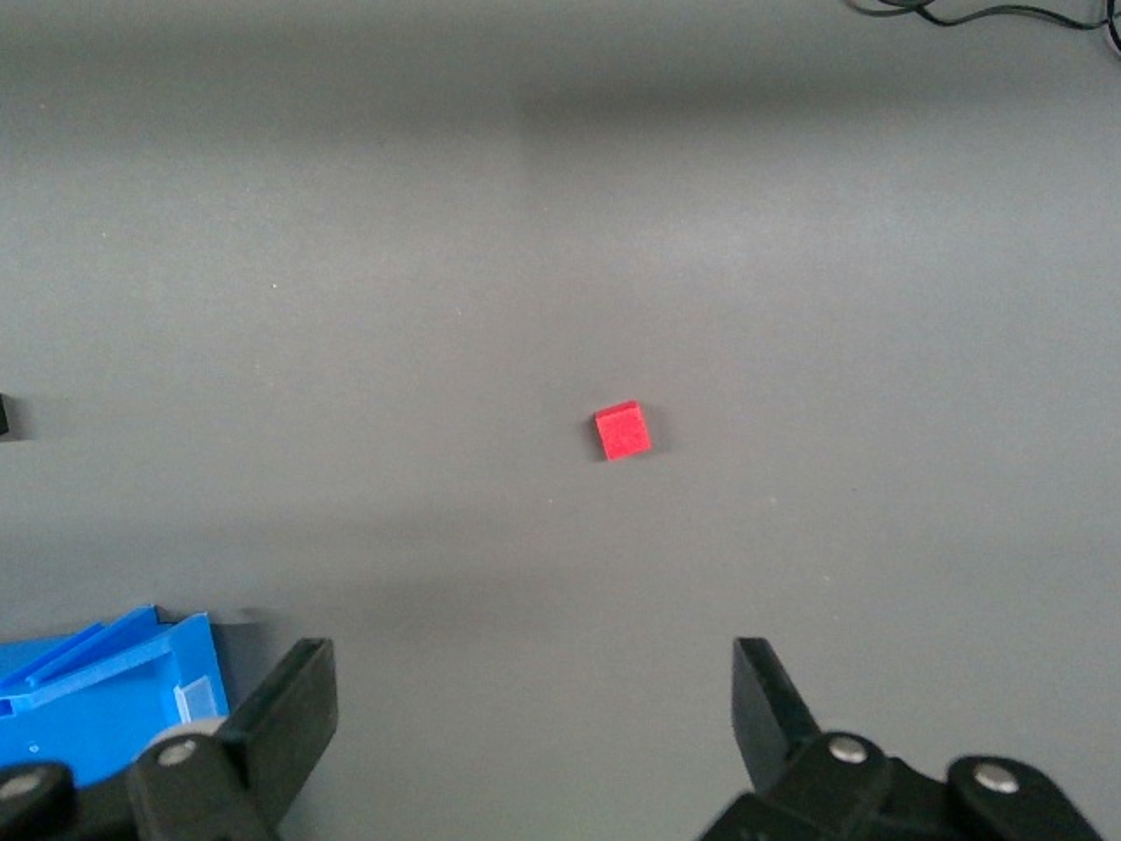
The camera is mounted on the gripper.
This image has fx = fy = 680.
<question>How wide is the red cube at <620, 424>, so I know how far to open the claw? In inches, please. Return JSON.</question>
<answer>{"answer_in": 1.5}</answer>
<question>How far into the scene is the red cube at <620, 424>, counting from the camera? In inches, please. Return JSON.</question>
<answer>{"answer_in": 21.7}</answer>
